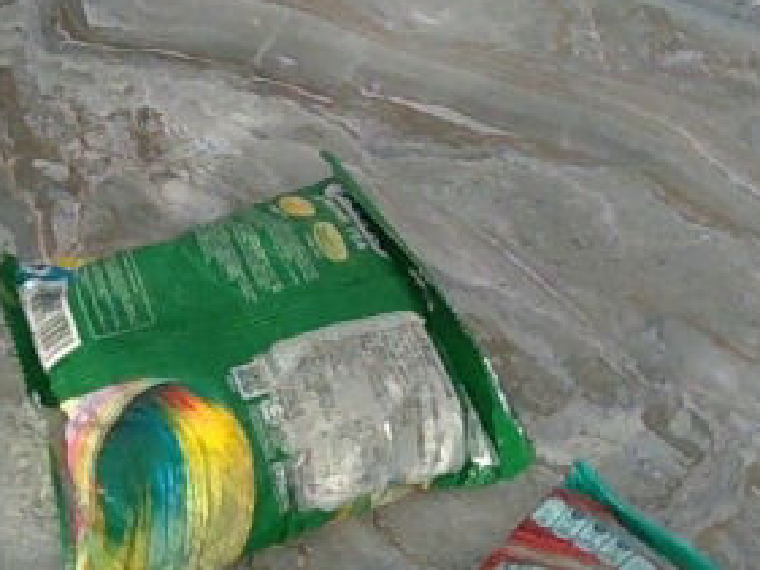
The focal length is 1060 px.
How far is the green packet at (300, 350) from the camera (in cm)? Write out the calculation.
Physical size ≈ 14.0 cm
Edge pixels: (58, 439), (442, 299)
Apparent size = √((442 − 58)² + (439 − 299)²) = 409 px
Depth = focal length × physical size ÷ apparent size = 1060 × 14.0 ÷ 409 = 36.3 cm
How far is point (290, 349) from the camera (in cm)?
33.8
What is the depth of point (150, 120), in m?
0.44
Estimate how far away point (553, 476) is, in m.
0.36
